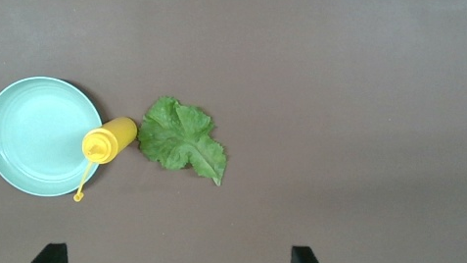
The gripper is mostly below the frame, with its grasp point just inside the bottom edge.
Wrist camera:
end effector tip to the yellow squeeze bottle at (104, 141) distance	0.34 metres
